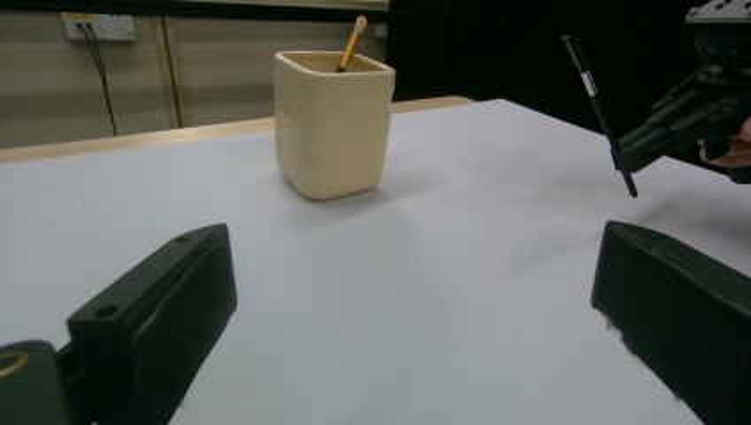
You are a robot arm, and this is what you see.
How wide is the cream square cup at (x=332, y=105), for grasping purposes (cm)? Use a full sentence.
The real-world width of the cream square cup at (x=332, y=105) is close to 9.7 centimeters.
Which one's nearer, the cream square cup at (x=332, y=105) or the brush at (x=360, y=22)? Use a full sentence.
Comparing how far the cream square cup at (x=332, y=105) and the brush at (x=360, y=22) are from the camera, the nearer is the cream square cup.
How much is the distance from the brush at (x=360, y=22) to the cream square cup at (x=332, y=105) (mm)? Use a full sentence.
Going straight from the brush at (x=360, y=22) to the cream square cup at (x=332, y=105) covers 112 millimeters.
